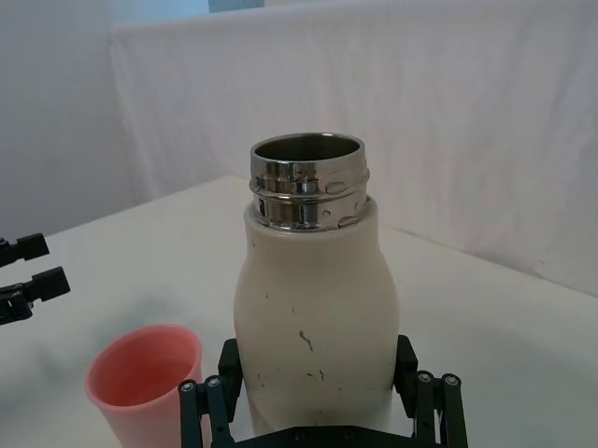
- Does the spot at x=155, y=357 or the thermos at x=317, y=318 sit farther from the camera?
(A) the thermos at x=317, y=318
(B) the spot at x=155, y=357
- B
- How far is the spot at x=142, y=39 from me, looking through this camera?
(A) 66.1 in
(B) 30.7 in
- B
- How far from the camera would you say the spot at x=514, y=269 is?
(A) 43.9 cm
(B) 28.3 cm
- A
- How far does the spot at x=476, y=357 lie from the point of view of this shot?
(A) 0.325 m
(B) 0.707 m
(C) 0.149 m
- A
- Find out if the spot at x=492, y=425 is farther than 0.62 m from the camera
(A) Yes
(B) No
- B
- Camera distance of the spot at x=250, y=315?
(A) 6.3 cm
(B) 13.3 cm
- B
